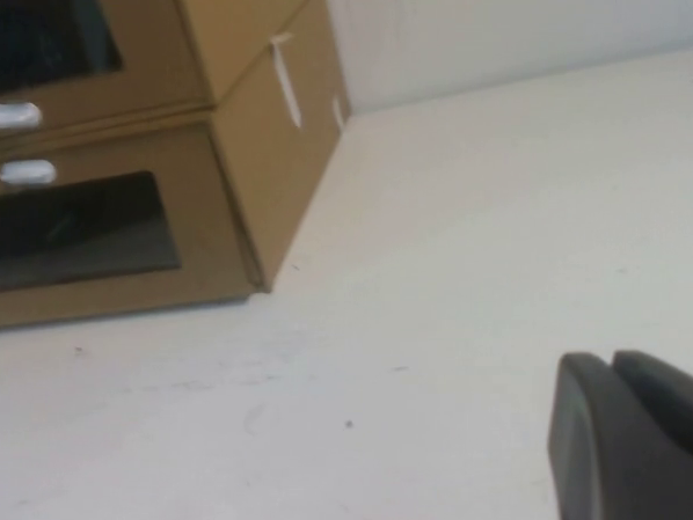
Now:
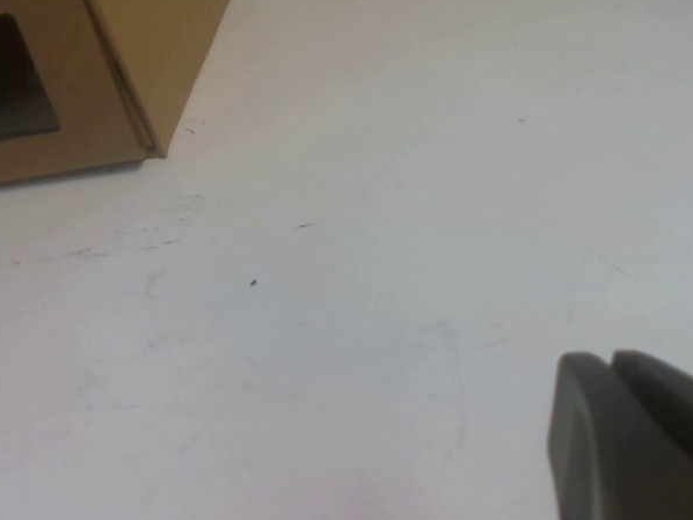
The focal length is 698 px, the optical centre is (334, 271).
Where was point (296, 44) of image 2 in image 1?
[396, 187]
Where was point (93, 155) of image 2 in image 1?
[207, 289]
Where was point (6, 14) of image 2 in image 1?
[146, 171]
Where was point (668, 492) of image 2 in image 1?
on the gripper
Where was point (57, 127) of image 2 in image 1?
[178, 265]
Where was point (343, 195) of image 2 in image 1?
[438, 341]
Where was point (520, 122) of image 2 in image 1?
[618, 276]
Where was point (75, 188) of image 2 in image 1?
[188, 318]
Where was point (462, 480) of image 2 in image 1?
out of view
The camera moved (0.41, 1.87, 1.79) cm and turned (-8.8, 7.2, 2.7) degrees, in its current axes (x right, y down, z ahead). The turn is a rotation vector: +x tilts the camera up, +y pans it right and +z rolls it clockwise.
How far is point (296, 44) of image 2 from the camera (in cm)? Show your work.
In image 1: (396, 187)
Lens distortion: small
Corrected for the turn = (396, 187) rotated by (8.8, -7.2, -2.7) degrees = (302, 75)
Disparity in y = 75 − 44 = 31 px
Pixels from centre = 75 − 271 = -196 px
Depth = (focal length × move down − pixels from centre × move ahead) ÷ disparity = (698 × 1.87 − (-196) × 1.79) ÷ 31 = (1305.26 − (-350.84)) ÷ 31 = 1656.1 ÷ 31 = 53.4 cm
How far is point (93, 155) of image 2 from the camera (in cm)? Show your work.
In image 1: (207, 289)
Lens distortion: small
Corrected for the turn = (207, 289) rotated by (8.8, -7.2, -2.7) degrees = (111, 188)
Disparity in y = 188 − 155 = 33 px
Pixels from centre = 188 − 271 = -83 px
Depth = (focal length × move down − pixels from centre × move ahead) ÷ disparity = (698 × 1.87 − (-83) × 1.79) ÷ 33 = (1305.26 − (-148.57)) ÷ 33 = 1453.83 ÷ 33 = 44.1 cm
